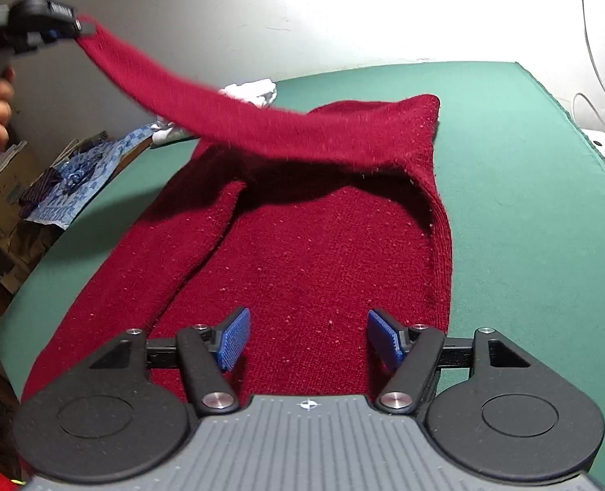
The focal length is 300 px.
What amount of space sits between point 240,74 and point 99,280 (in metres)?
0.65

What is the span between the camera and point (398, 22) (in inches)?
18.60

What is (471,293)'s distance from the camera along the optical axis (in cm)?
16.3

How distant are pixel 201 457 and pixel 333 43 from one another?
0.71 meters

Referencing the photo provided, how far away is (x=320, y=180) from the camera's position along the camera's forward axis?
0.868 ft

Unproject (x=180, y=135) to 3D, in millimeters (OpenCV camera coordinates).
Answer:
(-235, -208, 516)

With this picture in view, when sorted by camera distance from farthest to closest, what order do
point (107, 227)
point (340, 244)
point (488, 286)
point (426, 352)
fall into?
point (107, 227), point (340, 244), point (488, 286), point (426, 352)

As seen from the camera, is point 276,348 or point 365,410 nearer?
point 365,410

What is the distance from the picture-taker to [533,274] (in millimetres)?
155

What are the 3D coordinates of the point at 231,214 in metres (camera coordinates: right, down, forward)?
(-0.062, -0.027, 0.260)

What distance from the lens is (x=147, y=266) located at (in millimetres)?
234

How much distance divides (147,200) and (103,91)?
859 millimetres

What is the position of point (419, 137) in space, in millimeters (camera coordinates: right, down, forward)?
(103, -95, 240)

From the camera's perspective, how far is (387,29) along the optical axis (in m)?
0.49

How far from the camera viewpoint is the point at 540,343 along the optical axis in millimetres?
125

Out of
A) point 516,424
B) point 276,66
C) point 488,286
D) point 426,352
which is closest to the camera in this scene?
point 516,424

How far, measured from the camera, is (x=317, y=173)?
27.2cm

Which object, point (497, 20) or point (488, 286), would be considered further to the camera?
point (497, 20)

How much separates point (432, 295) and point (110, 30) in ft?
3.63

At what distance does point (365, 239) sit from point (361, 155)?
0.09 meters

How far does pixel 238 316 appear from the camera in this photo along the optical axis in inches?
4.61

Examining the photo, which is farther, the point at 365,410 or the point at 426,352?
the point at 426,352

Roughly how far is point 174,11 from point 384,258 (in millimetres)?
840
